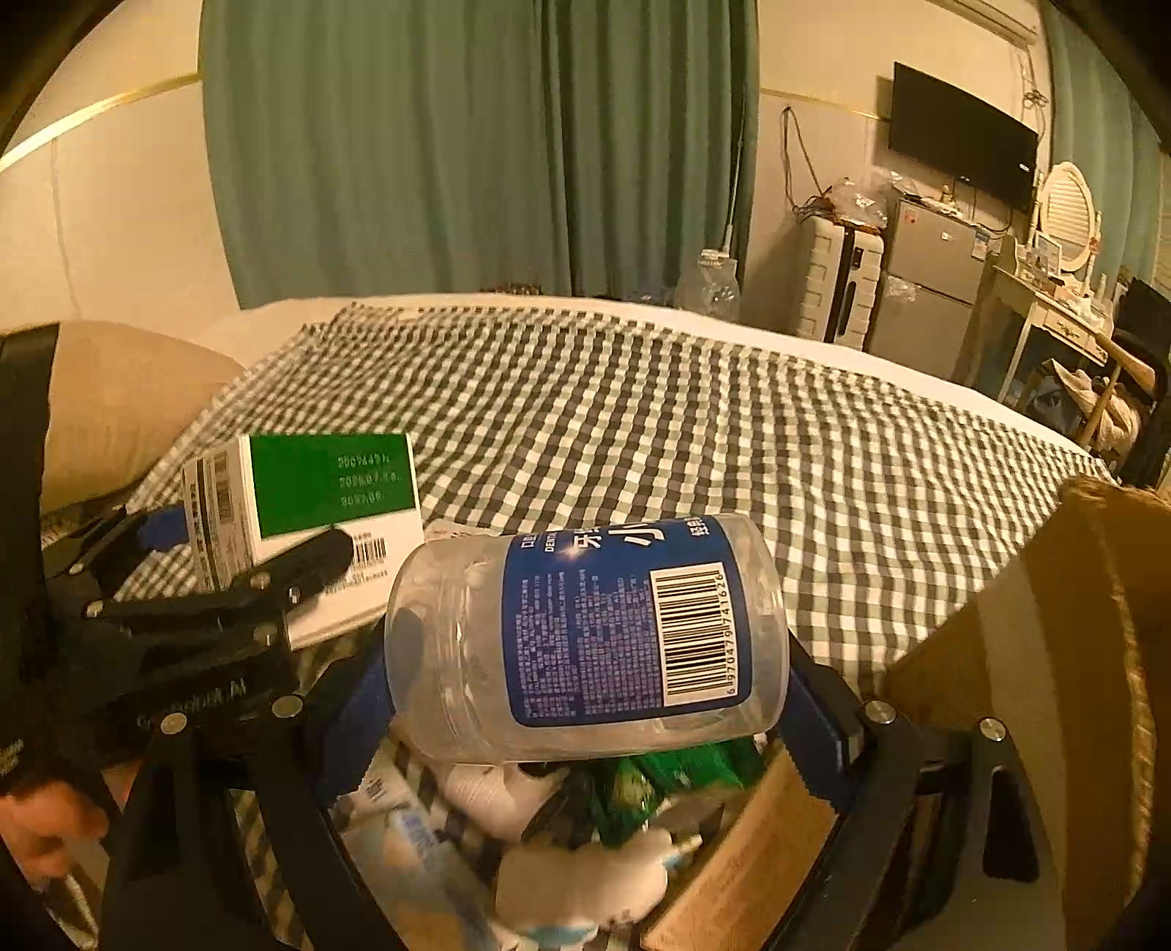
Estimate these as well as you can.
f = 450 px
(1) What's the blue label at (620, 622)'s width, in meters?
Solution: Close to 0.049 m.
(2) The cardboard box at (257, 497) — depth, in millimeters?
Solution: The cardboard box at (257, 497) sits about 121 mm away.
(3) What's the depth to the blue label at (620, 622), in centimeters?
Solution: About 8.5 cm from the camera.
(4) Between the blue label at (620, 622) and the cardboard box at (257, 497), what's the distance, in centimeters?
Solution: I get 12.3 cm.
